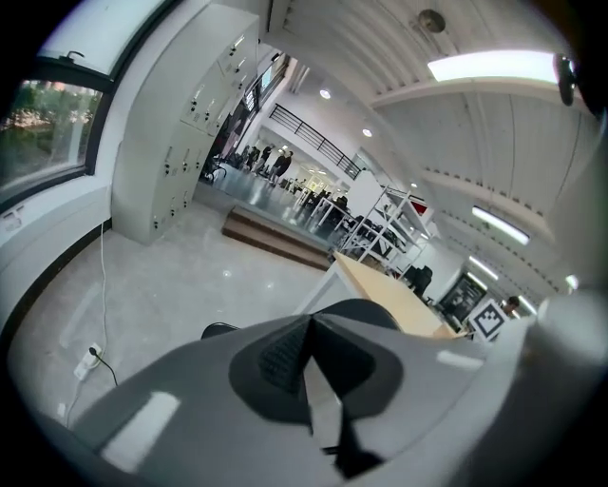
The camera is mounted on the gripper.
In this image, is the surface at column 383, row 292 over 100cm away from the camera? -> no
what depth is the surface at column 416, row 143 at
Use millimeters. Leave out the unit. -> 1988
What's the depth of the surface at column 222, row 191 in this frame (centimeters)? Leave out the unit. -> 193.9
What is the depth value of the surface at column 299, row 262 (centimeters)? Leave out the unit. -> 211.1
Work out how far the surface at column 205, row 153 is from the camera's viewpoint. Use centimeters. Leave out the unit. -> 122.7
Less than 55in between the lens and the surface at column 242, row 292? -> yes
